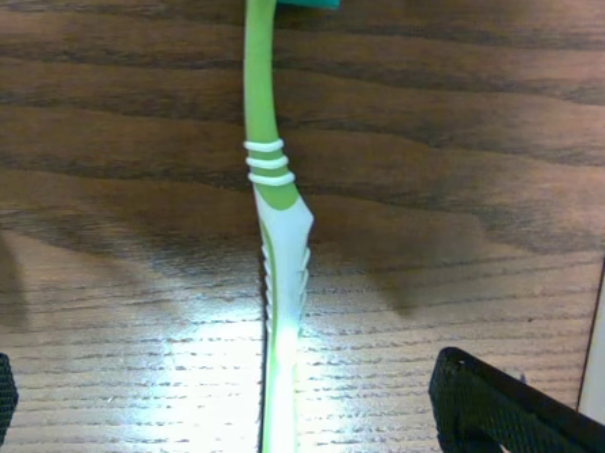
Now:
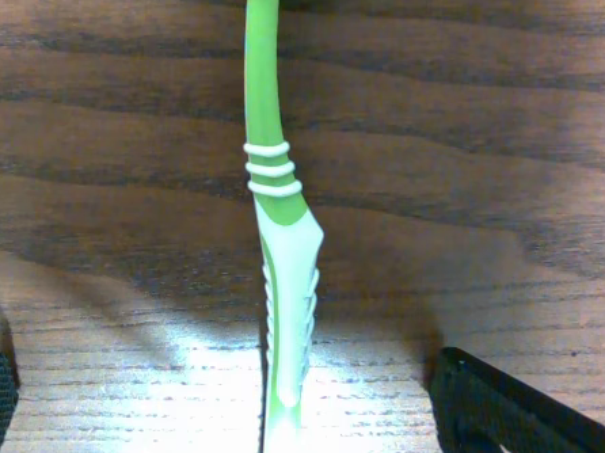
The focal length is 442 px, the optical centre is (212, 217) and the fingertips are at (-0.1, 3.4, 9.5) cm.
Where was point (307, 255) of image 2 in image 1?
[299, 236]
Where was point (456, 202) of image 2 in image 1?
[425, 190]
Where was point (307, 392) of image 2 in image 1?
[301, 359]
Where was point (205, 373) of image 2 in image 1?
[212, 344]
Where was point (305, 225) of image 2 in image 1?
[298, 211]
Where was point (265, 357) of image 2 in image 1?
[265, 328]
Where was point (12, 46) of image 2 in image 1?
[45, 61]
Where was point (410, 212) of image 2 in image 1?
[386, 199]
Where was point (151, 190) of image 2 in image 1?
[164, 183]
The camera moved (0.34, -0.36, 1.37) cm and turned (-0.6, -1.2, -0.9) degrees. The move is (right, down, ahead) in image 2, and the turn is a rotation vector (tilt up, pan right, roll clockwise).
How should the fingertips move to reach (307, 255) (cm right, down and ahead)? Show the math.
In image 1: (299, 236)
Lens distortion: small
With the camera's turn undone = (299, 236) rotated by (0.6, 1.2, 0.9) degrees = (308, 233)
Disparity in y = 233 − 255 = -22 px
Pixels from centre = 233 − 217 = 16 px
Depth = (focal length × move down − pixels from centre × move ahead) ÷ disparity = (442 × (-0.36) − 16 × 1.37) ÷ (-22) = (-159.12 − 21.92) ÷ (-22) = -181.04 ÷ (-22) = 8.2 cm
Right of the camera = (x − centre x) × depth ÷ focal length = (307 − 212) × 8.2 ÷ 442 = 1.8 cm
Down from the camera = (y − centre y) × depth ÷ focal length = (255 − 217) × 8.2 ÷ 442 = 0.7 cm
Offset = (right, down, depth) − fingertips = (1.8, 0.7, 8.2) − (-0.1, 3.4, 9.5) = (1.9, -2.7, -1.3) cm
Between the fingers? no
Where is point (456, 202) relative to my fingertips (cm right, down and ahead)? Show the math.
In image 1: (425, 190)
Lens distortion: small
With the camera's turn undone = (425, 190) rotated by (0.6, 1.2, 0.9) degrees = (437, 189)
Disparity in x = 437 − 456 = -19 px
Pixels from centre = 437 − 212 = 225 px
Depth = (focal length × move right − pixels from centre × move ahead) ÷ disparity = (442 × 0.34 − 225 × 1.37) ÷ (-19) = (150.28 − 308.25) ÷ (-19) = -157.97 ÷ (-19) = 8.3 cm
Right of the camera = (x − centre x) × depth ÷ focal length = (456 − 212) × 8.3 ÷ 442 = 4.6 cm
Down from the camera = (y − centre y) × depth ÷ focal length = (202 − 217) × 8.3 ÷ 442 = -0.3 cm
Offset = (right, down, depth) − fingertips = (4.6, -0.3, 8.3) − (-0.1, 3.4, 9.5) = (4.7, -3.7, -1.2) cm
Between the fingers? no
